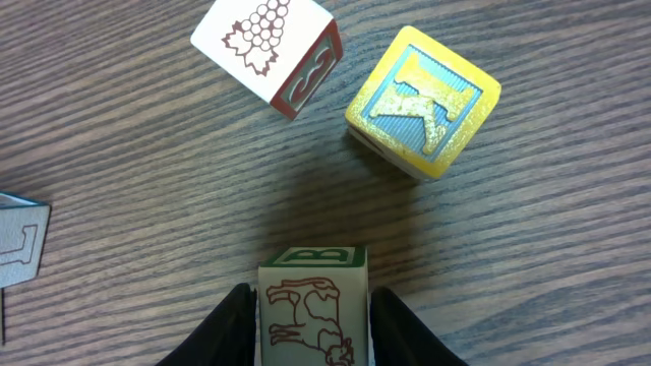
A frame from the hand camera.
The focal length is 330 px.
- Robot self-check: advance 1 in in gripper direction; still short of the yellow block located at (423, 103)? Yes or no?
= No
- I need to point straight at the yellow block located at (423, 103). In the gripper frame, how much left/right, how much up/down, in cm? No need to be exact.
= right by 3; up by 5
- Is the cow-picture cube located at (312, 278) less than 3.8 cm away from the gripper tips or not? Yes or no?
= Yes
